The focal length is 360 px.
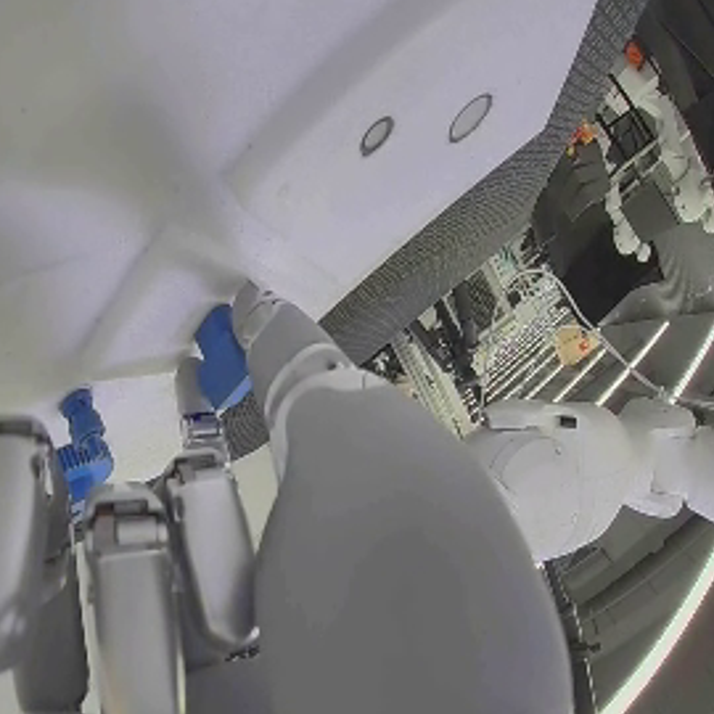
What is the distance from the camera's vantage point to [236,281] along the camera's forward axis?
0.14 m

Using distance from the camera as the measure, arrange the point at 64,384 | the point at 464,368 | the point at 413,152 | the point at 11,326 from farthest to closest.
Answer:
the point at 464,368 → the point at 413,152 → the point at 64,384 → the point at 11,326

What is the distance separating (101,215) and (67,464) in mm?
111

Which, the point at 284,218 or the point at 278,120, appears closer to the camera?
the point at 278,120

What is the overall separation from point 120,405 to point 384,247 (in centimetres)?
16.3

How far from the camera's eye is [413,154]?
0.471 feet

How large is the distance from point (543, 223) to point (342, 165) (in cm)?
242.0

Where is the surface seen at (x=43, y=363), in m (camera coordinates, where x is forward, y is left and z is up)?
(0.084, 0.096, 0.003)

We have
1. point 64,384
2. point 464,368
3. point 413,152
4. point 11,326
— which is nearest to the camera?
point 11,326

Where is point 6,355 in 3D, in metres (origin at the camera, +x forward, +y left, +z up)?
(0.068, 0.095, 0.006)

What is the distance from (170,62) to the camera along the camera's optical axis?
2.17 inches

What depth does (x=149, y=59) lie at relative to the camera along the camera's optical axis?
0.05 m

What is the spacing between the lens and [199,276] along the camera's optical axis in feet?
0.38

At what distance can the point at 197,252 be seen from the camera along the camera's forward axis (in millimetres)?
105

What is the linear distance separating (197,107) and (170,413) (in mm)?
174

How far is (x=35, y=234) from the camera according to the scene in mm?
56

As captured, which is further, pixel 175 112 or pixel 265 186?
pixel 265 186

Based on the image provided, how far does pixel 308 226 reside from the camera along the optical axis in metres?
0.14

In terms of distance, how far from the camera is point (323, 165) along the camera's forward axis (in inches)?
4.45

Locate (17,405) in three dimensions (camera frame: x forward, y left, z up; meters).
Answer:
(0.084, 0.113, -0.008)

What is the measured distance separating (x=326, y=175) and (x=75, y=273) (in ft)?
0.27

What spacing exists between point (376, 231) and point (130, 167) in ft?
0.46
